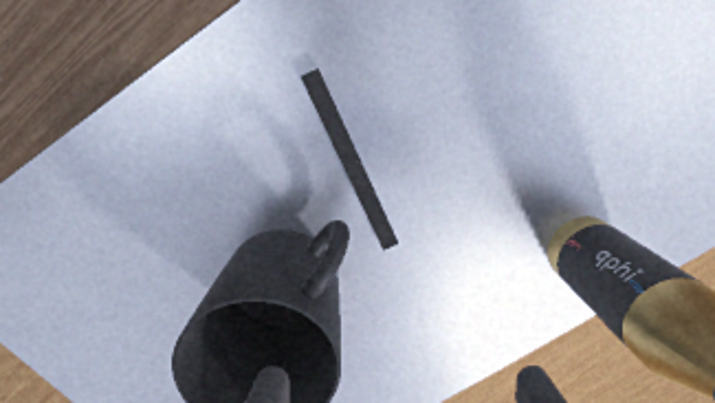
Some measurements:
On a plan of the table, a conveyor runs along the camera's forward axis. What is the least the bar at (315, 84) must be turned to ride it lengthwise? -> 20 deg
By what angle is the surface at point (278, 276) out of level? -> 88 deg
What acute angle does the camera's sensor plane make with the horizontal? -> 19 deg
